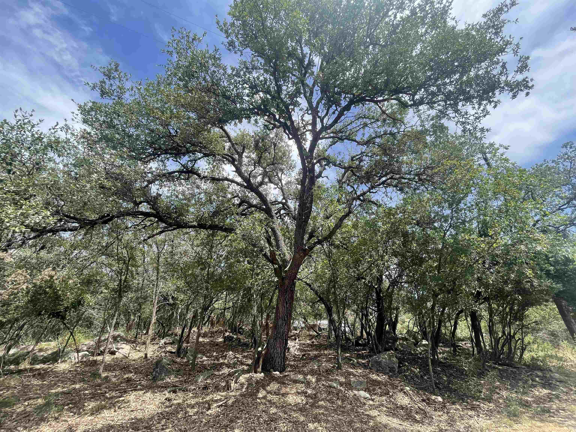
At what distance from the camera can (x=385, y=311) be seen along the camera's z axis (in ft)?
35.6

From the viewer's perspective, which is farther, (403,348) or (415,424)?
(403,348)

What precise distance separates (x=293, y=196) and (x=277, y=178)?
1277mm

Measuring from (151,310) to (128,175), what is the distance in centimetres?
1740

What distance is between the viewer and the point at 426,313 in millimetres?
8031

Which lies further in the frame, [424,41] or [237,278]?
[237,278]

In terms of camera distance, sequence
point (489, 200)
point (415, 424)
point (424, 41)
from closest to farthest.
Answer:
1. point (415, 424)
2. point (424, 41)
3. point (489, 200)

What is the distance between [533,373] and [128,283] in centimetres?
1928

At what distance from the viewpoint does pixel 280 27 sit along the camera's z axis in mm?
7094

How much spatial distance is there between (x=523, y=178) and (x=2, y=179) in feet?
50.6

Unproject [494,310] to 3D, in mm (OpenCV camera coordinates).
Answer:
(10076, 4615, 11031)

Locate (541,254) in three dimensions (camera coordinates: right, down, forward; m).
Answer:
(9.30, 1.42, 8.31)

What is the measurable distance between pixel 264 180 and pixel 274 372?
8488mm

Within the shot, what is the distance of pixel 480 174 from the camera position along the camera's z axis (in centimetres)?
780

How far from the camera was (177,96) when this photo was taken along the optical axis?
7.38 metres

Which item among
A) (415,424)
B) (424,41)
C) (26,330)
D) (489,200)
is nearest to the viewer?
(415,424)

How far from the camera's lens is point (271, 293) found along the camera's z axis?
12883mm

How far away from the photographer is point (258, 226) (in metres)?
7.64

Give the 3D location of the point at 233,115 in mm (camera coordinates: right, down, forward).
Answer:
(-1855, -3450, 7754)

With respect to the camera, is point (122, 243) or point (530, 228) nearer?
point (530, 228)

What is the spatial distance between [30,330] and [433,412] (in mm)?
20702

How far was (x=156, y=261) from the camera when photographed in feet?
46.7

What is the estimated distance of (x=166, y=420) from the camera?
5.39 metres
